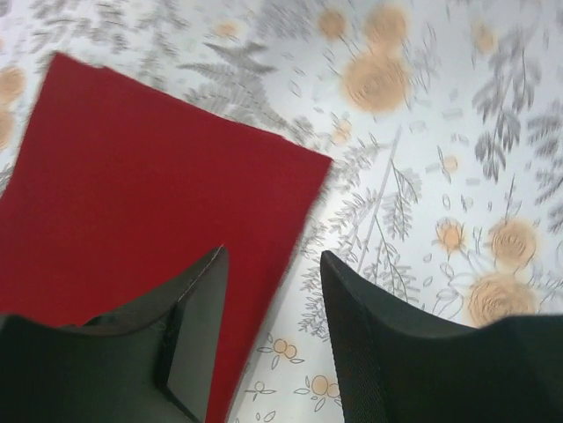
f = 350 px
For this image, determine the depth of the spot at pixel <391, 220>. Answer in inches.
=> 9.2in
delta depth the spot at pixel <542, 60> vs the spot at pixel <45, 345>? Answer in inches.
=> 7.5in
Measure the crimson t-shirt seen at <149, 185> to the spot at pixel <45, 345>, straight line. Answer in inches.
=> 8.4in
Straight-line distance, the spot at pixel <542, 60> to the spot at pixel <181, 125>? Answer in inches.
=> 9.8in
